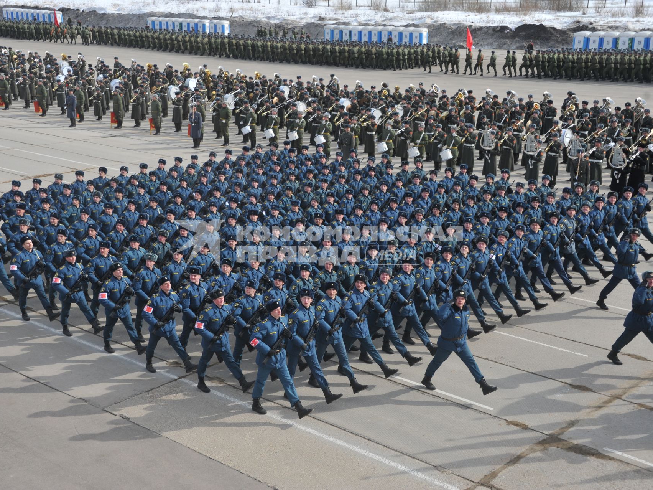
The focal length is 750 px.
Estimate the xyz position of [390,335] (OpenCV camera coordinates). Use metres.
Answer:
(0.94, 1.33, 11.09)

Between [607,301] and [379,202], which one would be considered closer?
[607,301]

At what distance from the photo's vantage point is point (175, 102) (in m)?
30.2

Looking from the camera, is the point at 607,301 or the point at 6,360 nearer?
the point at 6,360

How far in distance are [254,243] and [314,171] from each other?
207 inches

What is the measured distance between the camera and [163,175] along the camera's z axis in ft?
61.6

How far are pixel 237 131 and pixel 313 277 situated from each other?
63.3 ft

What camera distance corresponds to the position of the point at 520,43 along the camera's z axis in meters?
55.7

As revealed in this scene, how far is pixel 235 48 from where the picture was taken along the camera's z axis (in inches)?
1987

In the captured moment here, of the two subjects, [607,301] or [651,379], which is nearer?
[651,379]

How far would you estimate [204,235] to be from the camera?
1452 cm

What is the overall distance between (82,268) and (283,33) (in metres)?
47.9

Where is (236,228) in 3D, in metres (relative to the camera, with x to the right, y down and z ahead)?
(-1.75, -0.31, 14.59)

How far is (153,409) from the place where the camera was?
33.1ft

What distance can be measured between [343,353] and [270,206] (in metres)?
6.10

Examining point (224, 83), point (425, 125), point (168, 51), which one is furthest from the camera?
point (168, 51)

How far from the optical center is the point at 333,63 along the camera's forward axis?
155ft

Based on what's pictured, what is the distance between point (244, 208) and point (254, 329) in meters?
6.19

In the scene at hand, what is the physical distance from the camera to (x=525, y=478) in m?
8.63

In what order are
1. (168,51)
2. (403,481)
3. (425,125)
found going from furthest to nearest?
(168,51)
(425,125)
(403,481)

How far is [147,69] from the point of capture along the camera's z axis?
128ft

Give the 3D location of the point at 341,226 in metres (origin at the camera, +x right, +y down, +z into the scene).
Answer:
(0.30, -0.36, 14.54)

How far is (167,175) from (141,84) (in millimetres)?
15087
